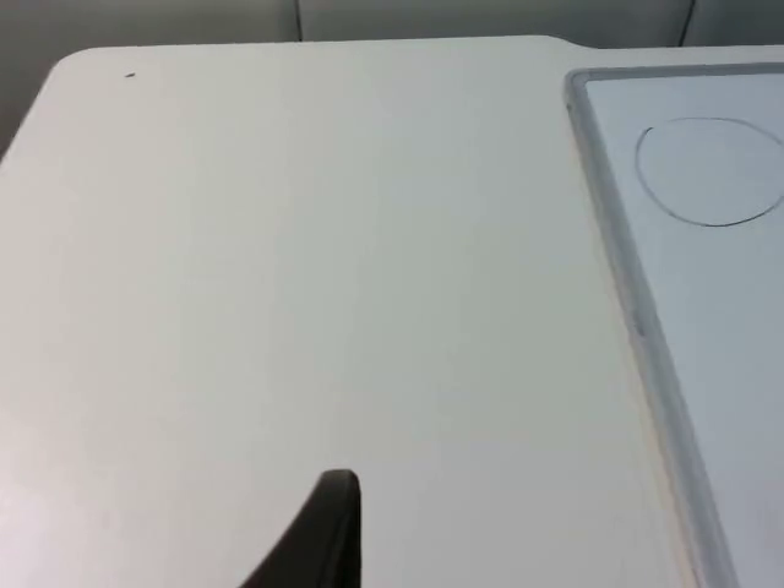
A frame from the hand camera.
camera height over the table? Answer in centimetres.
38 cm
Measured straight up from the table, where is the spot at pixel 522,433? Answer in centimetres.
0 cm
